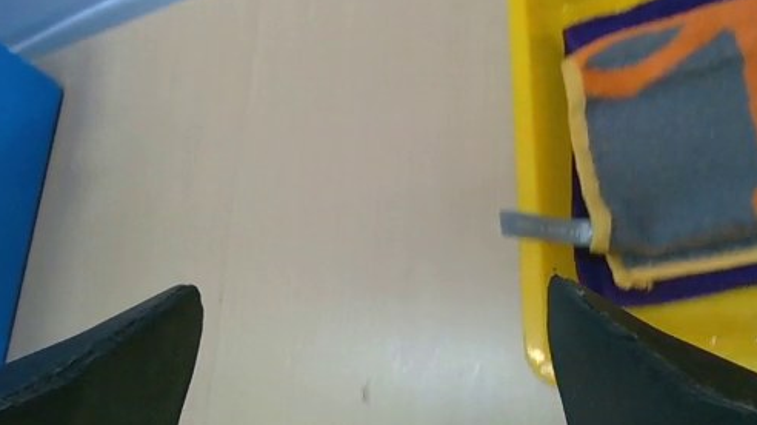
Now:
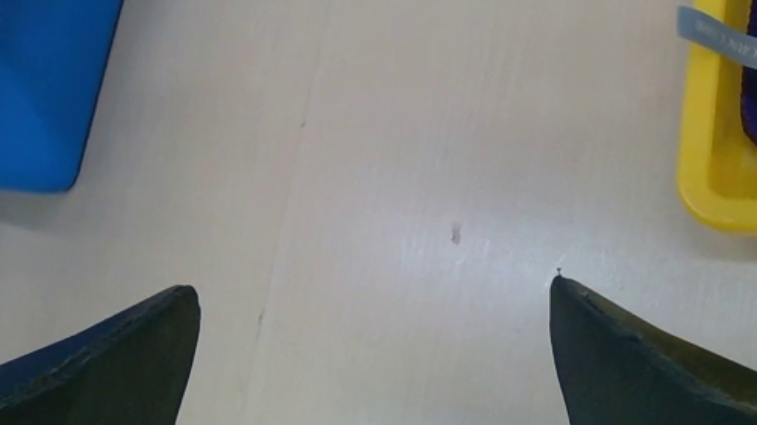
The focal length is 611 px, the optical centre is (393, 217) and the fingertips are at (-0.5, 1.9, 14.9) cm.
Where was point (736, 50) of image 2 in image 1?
[554, 233]
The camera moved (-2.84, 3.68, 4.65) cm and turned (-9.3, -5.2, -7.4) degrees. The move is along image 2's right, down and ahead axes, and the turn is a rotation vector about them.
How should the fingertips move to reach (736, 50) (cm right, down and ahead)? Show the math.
Match in image 1: (554, 233)
Lens distortion: small
Corrected for the turn = (554, 233) rotated by (9.3, 5.2, 7.4) degrees = (619, 158)
Shift in x = 619 - 736 = -117 px
Pixels from centre = 619 - 393 = 226 px
Depth = (focal length * move right - pixels from centre * move ahead) / shift = (611 * (-2.84) - 226 * 4.65) / (-117) = (-1735.24 - 1050.9) / (-117) = -2786.14 / (-117) = 23.8 cm
Right of the camera: about 13.5 cm
Down from the camera: about -6.6 cm
Offset = (right, down, depth) - fingertips = (13.5, -6.6, 23.8) - (-0.5, 1.9, 14.9) = (14.0, -8.5, 8.9) cm
If I closed now, would that point be between the fingertips? no
